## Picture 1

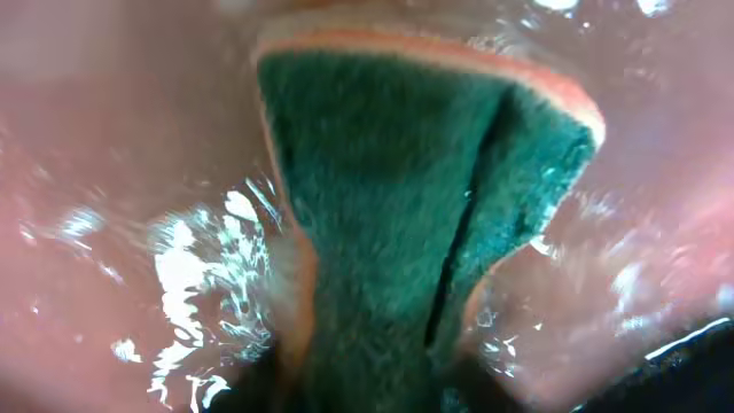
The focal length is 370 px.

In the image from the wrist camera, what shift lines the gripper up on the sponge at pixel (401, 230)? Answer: Right: 0.7 cm; up: 4.1 cm
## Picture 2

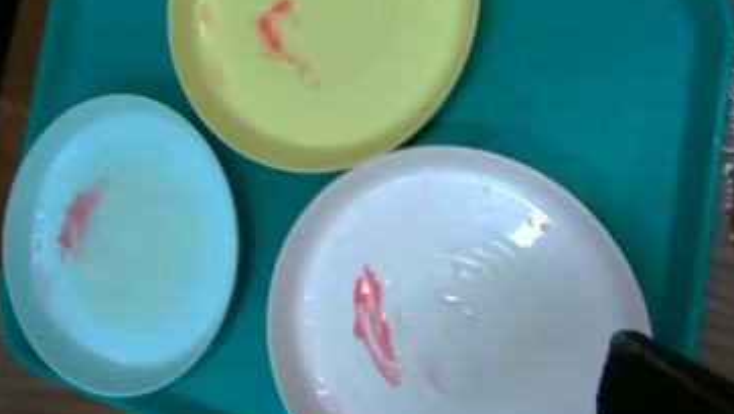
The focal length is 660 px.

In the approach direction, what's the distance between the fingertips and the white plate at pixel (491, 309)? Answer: 18.7 cm
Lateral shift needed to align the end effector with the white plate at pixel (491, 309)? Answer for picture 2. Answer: Right: 10.3 cm
